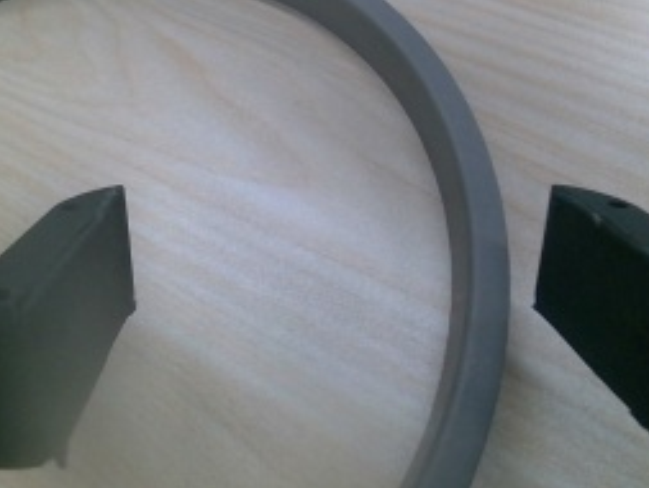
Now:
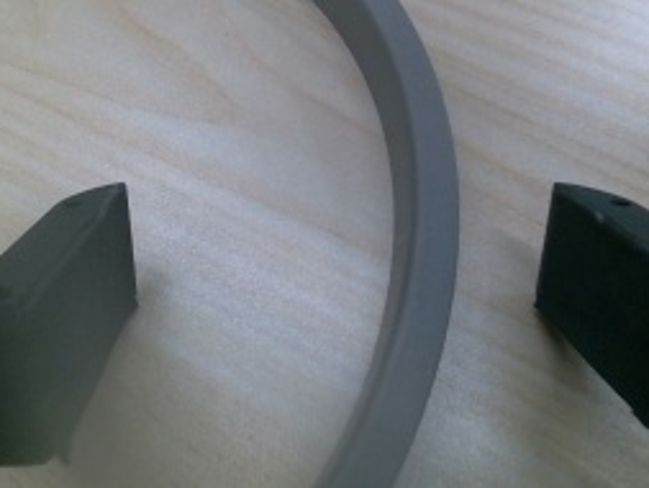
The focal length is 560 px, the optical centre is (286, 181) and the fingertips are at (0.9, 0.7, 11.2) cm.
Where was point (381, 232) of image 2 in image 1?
[440, 287]
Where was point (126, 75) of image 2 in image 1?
[211, 143]
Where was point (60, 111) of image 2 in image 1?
[157, 178]
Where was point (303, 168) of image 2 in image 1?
[370, 228]
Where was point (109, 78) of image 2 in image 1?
[196, 146]
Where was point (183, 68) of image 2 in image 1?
[261, 135]
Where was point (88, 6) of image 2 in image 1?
[174, 78]
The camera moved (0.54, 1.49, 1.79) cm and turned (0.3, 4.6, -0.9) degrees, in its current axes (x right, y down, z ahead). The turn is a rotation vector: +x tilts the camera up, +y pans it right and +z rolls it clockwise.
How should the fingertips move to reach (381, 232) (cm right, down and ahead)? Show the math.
Same point in image 1: (440, 287)
Lens distortion: small
Without the rotation = (440, 287) rotated by (-0.3, -4.6, 0.9) degrees = (391, 290)
Shift in y = 290 − 232 = 58 px
Pixels from centre = 290 − 181 = 109 px
Depth = (focal length × move down − pixels from centre × move ahead) / shift = (560 × 1.49 − 109 × 1.79) / 58 = (834.4 − 195.11) / 58 = 639.29 / 58 = 11.0 cm
Right of the camera = (x − centre x) × depth / focal length = (381 − 286) × 11.0 / 560 = 1.9 cm
Down from the camera = (y − centre y) × depth / focal length = (232 − 181) × 11.0 / 560 = 1.0 cm
From the fingertips = (right, down, depth) − fingertips = (1.9, 1.0, 11.0) − (0.9, 0.7, 11.2) = (1.0, 0.3, -0.2) cm
Would the fingertips close on that exact spot? yes
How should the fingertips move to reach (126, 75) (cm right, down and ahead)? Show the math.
Same point in image 1: (211, 143)
Lens distortion: small
Without the rotation = (211, 143) rotated by (-0.3, -4.6, 0.9) degrees = (165, 144)
Shift in y = 144 − 75 = 69 px
Pixels from centre = 144 − 181 = -37 px
Depth = (focal length × move down − pixels from centre × move ahead) / shift = (560 × 1.49 − (-37) × 1.79) / 69 = (834.4 − (-66.23)) / 69 = 900.63 / 69 = 13.1 cm
Right of the camera = (x − centre x) × depth / focal length = (126 − 286) × 13.1 / 560 = -3.7 cm
Down from the camera = (y − centre y) × depth / focal length = (75 − 181) × 13.1 / 560 = -2.5 cm
From the fingertips = (right, down, depth) − fingertips = (-3.7, -2.5, 13.1) − (0.9, 0.7, 11.2) = (-4.6, -3.2, 1.9) cm
Would the fingertips close on that exact spot? no
